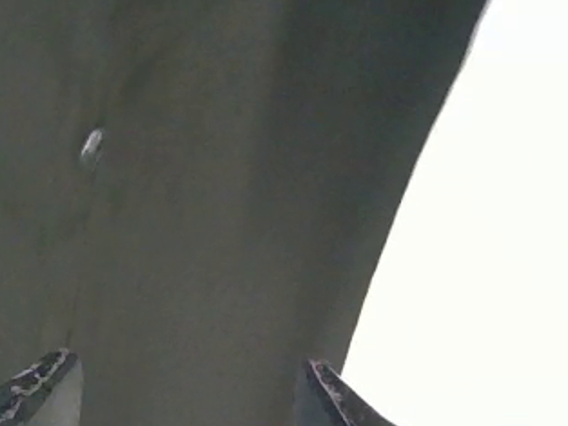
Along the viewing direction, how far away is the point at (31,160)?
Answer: approx. 305 millimetres
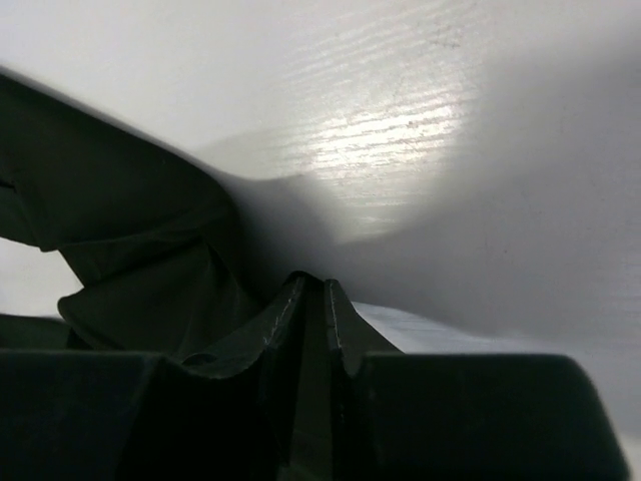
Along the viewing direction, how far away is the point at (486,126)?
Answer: approx. 99 millimetres
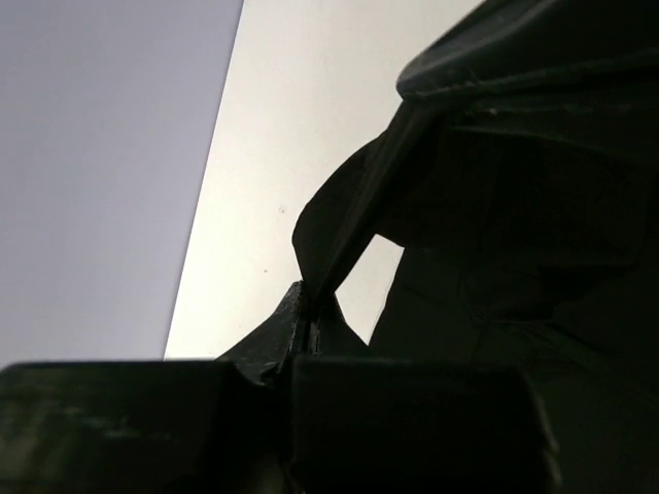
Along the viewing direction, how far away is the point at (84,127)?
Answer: approx. 420 millimetres
